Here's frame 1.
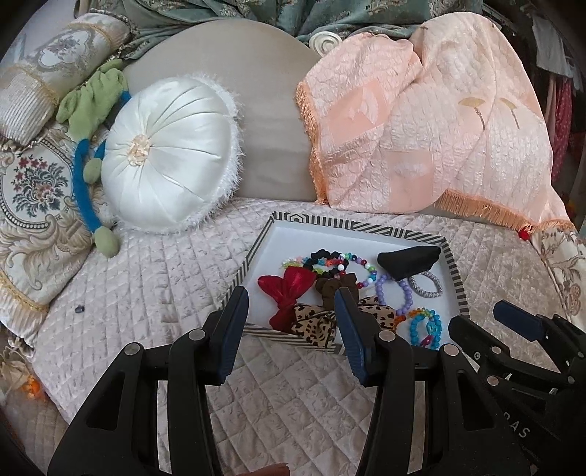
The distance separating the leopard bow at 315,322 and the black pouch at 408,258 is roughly 17.8 cm.
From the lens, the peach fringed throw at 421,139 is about 38.2 cm away.
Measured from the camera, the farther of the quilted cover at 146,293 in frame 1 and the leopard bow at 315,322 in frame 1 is the quilted cover.
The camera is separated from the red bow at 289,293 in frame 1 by 29.0 cm.
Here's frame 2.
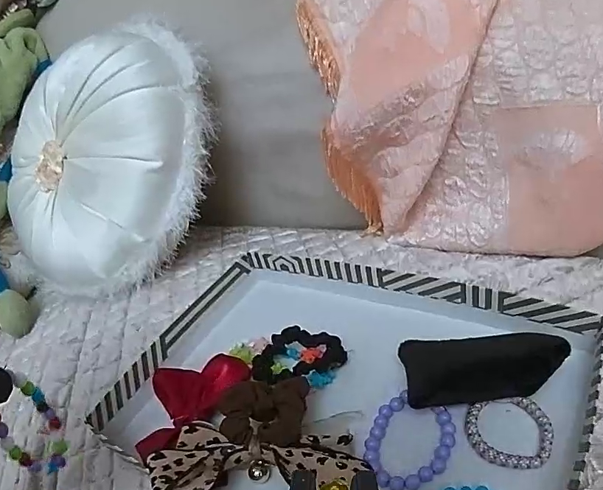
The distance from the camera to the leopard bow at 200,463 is 24.5 cm.
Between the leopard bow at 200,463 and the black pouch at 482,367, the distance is 18.3 cm.
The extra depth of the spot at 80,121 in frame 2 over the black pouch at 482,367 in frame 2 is 25.8 cm.
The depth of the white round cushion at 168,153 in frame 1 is 37.5 cm.
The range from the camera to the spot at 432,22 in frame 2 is 36.7 cm.
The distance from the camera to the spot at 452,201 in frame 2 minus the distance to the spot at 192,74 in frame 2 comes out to -8.6 cm.
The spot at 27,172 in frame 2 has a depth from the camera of 58.5 cm.
